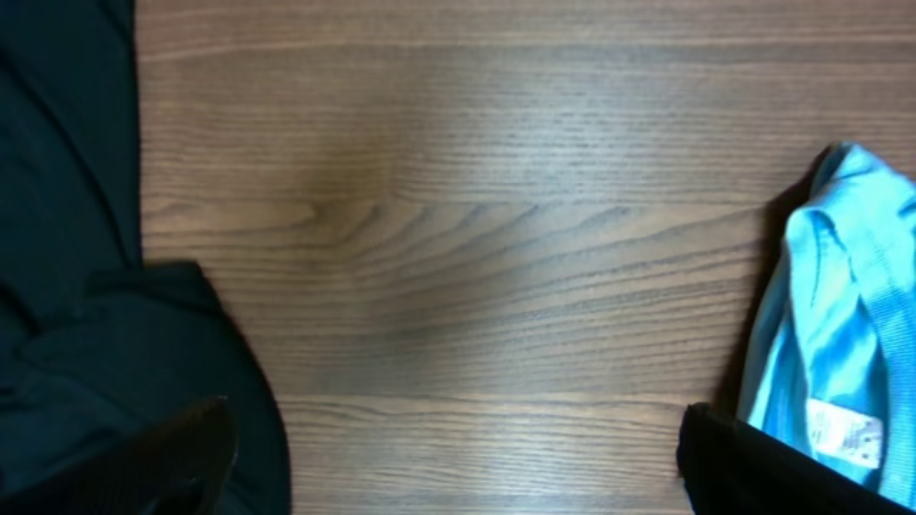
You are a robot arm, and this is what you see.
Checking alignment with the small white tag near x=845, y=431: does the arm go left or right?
right
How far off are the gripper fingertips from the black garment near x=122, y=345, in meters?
about 0.28 meters
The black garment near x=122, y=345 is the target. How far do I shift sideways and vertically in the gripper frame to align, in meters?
0.20 meters left, 0.10 meters down
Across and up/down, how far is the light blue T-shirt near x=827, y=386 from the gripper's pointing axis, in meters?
0.21 meters right, 0.11 meters down
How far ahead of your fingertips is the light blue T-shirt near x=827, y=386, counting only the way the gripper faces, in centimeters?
about 14 centimeters
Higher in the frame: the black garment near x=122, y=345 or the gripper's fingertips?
the black garment near x=122, y=345
